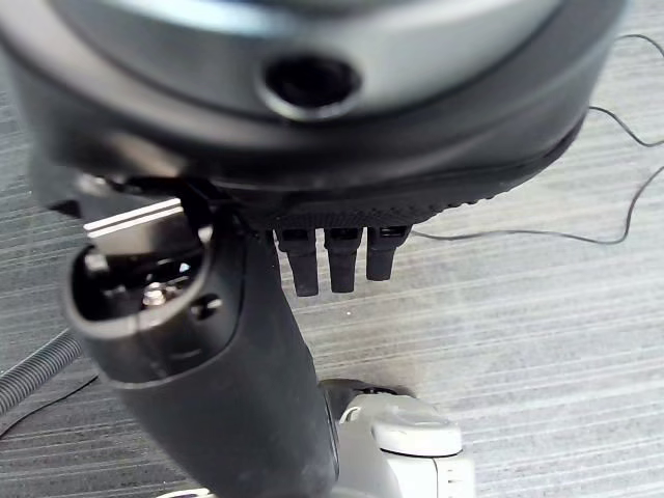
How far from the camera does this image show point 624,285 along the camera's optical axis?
557 millimetres

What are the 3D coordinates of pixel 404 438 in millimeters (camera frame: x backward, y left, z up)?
(-273, -64, -154)

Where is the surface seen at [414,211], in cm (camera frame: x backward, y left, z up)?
(-7.9, -2.1, 1.3)

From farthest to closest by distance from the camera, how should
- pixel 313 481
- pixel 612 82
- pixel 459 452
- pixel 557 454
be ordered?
pixel 612 82
pixel 557 454
pixel 459 452
pixel 313 481

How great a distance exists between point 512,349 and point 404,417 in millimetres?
362

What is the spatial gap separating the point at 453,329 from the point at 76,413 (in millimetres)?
814

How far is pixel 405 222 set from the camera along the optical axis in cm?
8.6

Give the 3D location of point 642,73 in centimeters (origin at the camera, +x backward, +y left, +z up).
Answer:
(-62.2, -63.8, 38.4)

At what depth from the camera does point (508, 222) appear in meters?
0.61

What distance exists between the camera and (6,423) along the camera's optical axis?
701 millimetres

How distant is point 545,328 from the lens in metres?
0.56

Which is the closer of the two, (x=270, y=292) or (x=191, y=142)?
(x=191, y=142)

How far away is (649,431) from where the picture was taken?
50.5 centimetres

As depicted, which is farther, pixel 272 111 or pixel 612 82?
pixel 612 82

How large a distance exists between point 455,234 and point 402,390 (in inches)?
12.44

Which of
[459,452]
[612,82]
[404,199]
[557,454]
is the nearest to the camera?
[404,199]

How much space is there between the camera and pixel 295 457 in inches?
3.42

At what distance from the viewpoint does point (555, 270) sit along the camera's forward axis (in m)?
0.58

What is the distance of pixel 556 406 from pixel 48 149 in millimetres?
701

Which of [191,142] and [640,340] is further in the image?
[640,340]

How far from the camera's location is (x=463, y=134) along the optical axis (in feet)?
0.18

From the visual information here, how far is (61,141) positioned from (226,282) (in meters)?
0.04
